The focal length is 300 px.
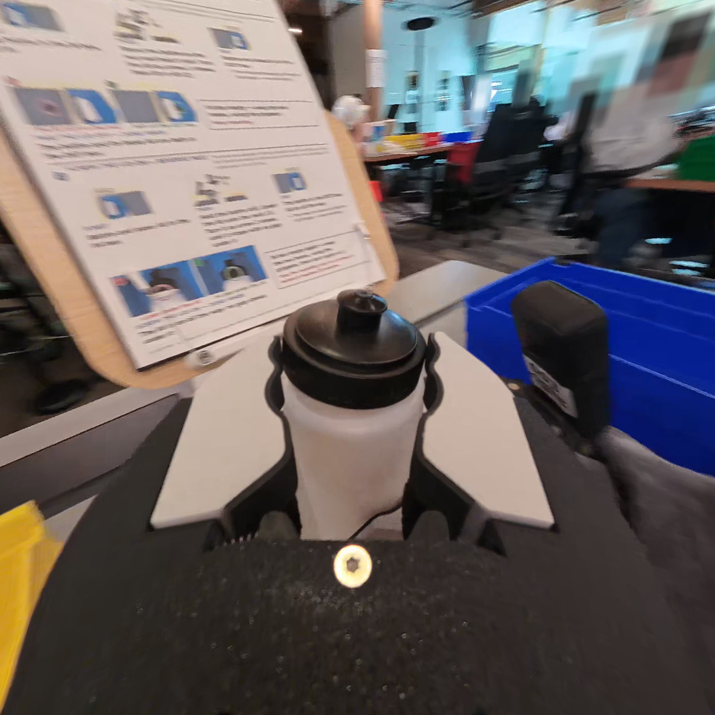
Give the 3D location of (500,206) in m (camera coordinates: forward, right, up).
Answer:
(3.435, 1.640, 1.729)

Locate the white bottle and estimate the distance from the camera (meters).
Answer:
(348, 444), 0.126 meters

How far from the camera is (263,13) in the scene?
333 millimetres

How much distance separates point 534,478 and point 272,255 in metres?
0.313

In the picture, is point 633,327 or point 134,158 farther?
point 633,327

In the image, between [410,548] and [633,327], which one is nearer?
[410,548]

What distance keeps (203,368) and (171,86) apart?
0.264 meters

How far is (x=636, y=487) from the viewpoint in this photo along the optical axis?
0.182 m

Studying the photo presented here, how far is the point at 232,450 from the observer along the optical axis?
0.073 metres

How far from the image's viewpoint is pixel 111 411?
0.415 meters

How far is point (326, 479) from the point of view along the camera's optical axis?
0.454 feet

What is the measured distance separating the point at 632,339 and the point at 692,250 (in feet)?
6.120

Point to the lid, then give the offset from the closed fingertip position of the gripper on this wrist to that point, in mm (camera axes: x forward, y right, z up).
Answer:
(353,348), offset (-23, 0, -6)

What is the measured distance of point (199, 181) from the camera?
28.5cm

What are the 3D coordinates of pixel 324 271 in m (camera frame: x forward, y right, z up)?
(0.345, -0.038, 0.099)

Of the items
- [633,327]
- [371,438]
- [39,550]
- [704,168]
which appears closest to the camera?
[371,438]

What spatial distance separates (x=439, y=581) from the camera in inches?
1.85

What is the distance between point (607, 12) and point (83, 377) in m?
8.326

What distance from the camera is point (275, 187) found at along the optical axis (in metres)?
0.322
